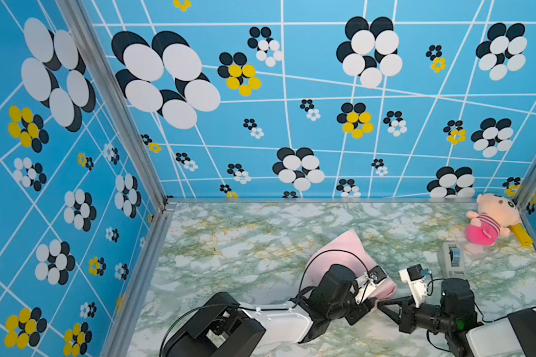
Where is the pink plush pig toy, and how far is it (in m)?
(494, 216), 1.099 m
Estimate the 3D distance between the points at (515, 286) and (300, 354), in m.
0.61
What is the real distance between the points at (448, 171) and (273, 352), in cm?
76.2
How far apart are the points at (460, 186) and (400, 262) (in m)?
0.36
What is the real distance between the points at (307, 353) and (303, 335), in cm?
25.5
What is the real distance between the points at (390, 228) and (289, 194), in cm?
35.2
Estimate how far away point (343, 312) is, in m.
0.81
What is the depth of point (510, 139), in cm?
109.2
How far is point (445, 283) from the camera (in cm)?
79.5
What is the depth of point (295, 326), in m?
0.65
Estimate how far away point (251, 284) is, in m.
1.03
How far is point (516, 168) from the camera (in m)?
1.18
